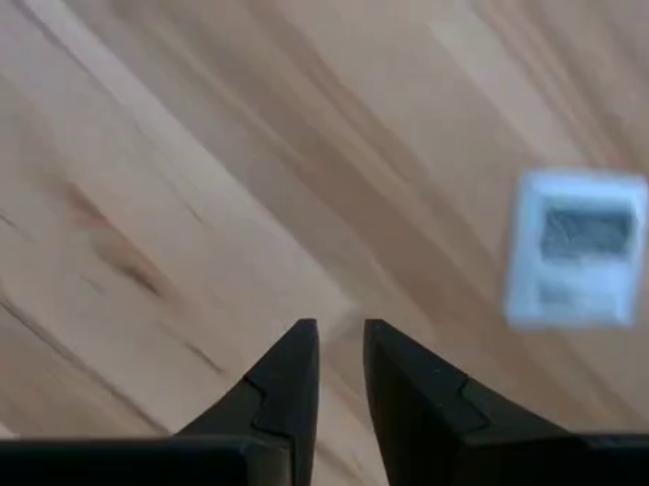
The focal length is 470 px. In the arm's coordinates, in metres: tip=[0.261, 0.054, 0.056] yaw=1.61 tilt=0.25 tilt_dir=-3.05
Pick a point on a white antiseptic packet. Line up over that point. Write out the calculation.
White antiseptic packet: at (584, 213)
Where the gripper would land: (331, 286)
Offset right in the picture ≈ 0.098 m
Offset up in the picture ≈ 0.028 m
Picture right, in the arm's axes = (cos(yaw), sin(yaw)) = (cos(1.61), sin(1.61)) = (-0.039, 0.999)
Picture up, in the arm's axes = (-sin(yaw), cos(yaw)) = (-0.999, -0.039)
Move = offset right × picture right + offset up × picture up = 0.098 × (-0.039, 0.999) + 0.028 × (-0.999, -0.039) = (-0.032, 0.097) m
Target = tip + move = (0.261, 0.054) + (-0.032, 0.097) = (0.229, 0.151) m
Length of the move = √((-0.032)² + 0.097²) = 0.102 m
Lined up already (within 0.02 m)? 0.102 ≥ 0.02, so no
